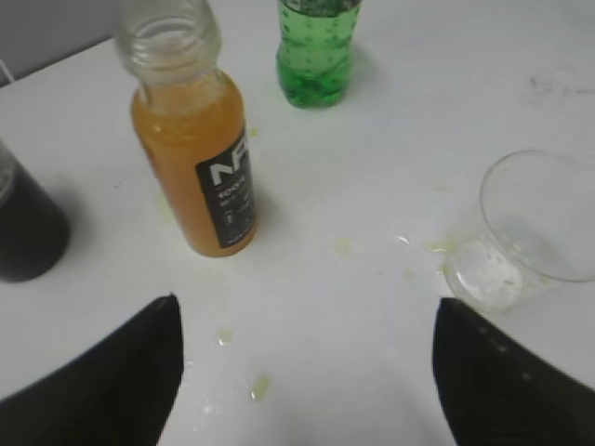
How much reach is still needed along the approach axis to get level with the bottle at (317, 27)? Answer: For the fingertips to be even with the bottle at (317, 27), the arm must advance 23.4 centimeters.
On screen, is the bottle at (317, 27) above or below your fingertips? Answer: The bottle at (317, 27) appears above the fingertips in the picture.
